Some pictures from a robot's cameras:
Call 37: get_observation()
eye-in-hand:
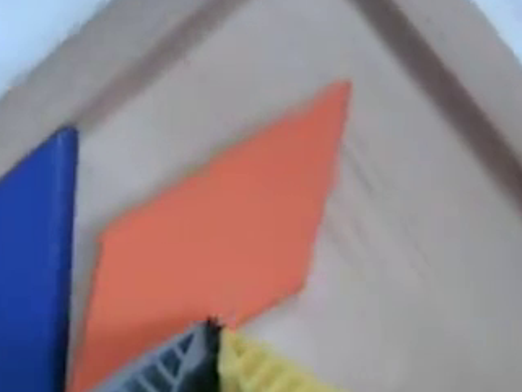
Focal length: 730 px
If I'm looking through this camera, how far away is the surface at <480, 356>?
It's 134 millimetres away.
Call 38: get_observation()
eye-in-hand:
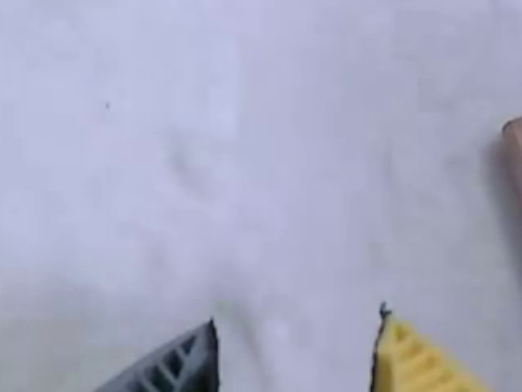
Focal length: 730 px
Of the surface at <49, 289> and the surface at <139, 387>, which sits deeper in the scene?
The surface at <49, 289> is further.
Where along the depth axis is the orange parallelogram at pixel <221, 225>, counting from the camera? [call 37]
Somewhere near 130 millimetres.
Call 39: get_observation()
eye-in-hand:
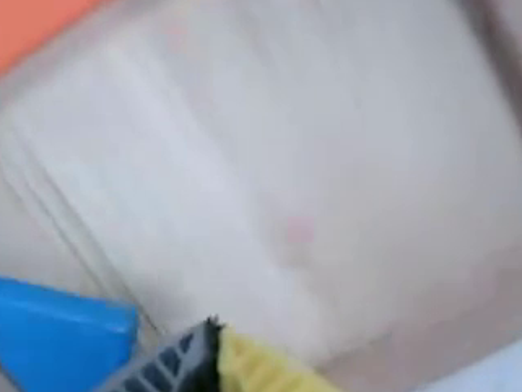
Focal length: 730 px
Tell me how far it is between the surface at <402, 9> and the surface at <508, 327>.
Close to 60 millimetres.
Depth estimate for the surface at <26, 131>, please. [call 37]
The surface at <26, 131> sits about 127 millimetres away.
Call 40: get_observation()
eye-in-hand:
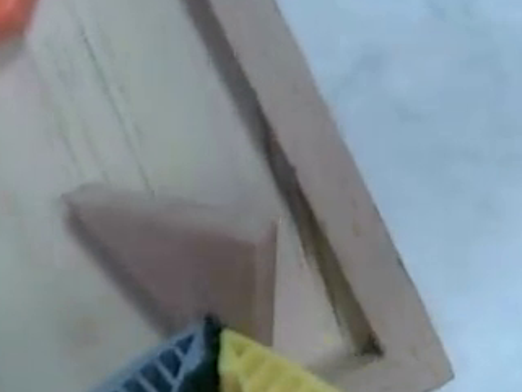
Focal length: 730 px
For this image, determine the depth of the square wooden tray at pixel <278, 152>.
The square wooden tray at pixel <278, 152> sits about 126 millimetres away.
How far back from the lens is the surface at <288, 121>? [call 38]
Its depth is about 180 millimetres.
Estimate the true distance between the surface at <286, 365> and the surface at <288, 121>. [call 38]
Somewhere around 59 millimetres.
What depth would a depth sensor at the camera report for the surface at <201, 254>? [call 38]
Depth: 175 millimetres.
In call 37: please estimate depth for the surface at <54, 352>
I'd estimate 130 millimetres.
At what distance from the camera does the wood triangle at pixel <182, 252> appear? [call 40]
124 millimetres, roughly.
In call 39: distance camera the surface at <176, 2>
121 millimetres from the camera.
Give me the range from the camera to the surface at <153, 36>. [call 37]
Estimated at 125 millimetres.
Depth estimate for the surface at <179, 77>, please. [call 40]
Its depth is about 126 millimetres.
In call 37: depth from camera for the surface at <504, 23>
That's 129 millimetres.
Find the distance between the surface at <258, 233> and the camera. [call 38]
It's roughly 175 millimetres from the lens.
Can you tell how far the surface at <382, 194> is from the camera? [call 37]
It's 131 millimetres away.
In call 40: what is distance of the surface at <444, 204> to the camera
I'd estimate 130 millimetres.
